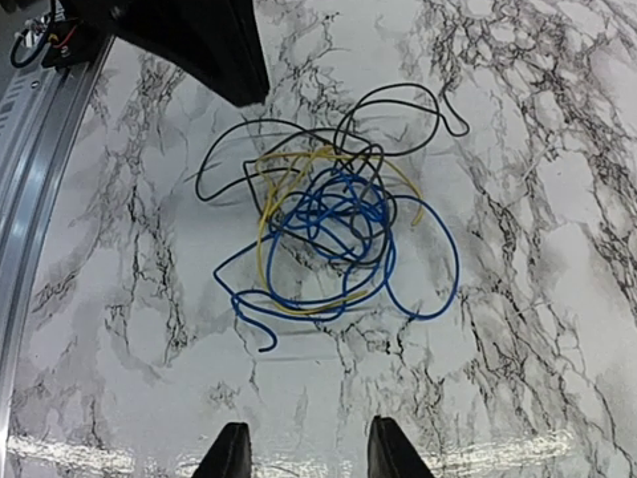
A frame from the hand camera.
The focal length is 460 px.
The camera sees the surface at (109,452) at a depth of 21.8 centimetres.
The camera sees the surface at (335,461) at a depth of 20.9 centimetres.
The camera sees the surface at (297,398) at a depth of 22.5 centimetres.
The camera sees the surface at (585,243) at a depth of 24.5 centimetres.
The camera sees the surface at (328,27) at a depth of 36.3 centimetres.
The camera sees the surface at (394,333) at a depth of 23.6 centimetres.
